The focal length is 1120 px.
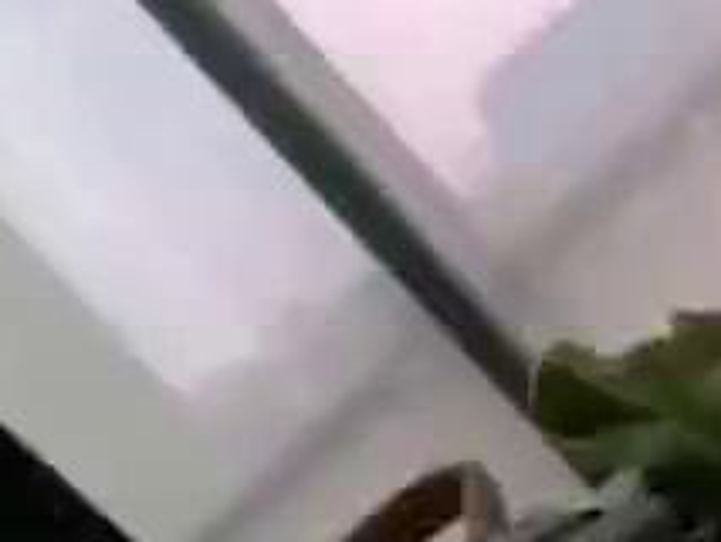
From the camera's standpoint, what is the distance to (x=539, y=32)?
169.9 cm

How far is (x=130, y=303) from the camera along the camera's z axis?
2027 mm

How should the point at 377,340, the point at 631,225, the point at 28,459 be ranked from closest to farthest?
1. the point at 28,459
2. the point at 631,225
3. the point at 377,340

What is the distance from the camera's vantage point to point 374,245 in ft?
6.107

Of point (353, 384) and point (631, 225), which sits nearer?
point (631, 225)

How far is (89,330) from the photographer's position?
2059 millimetres

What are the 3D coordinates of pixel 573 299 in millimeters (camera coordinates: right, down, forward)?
(344, 48, 1796)

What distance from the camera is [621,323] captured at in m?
1.778

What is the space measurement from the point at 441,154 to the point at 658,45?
387mm

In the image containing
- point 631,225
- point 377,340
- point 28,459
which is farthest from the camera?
point 377,340

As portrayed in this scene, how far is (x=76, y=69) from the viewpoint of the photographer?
76.81 inches

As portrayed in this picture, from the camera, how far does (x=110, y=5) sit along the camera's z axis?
6.252 feet

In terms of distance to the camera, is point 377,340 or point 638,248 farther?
point 377,340

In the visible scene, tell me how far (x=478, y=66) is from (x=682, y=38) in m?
0.321

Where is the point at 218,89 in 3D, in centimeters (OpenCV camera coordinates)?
(-21.5, -29.1, 188.7)

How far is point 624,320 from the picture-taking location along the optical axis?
1778mm

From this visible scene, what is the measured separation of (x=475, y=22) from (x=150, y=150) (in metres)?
0.580

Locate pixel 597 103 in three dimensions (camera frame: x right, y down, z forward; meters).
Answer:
(0.364, -0.259, 1.699)

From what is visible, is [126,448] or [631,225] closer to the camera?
[631,225]

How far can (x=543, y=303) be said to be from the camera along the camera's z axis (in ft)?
5.948

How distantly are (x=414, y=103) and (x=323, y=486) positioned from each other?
0.681 m

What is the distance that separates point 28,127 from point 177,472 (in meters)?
0.627

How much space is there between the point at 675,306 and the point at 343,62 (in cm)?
65.4
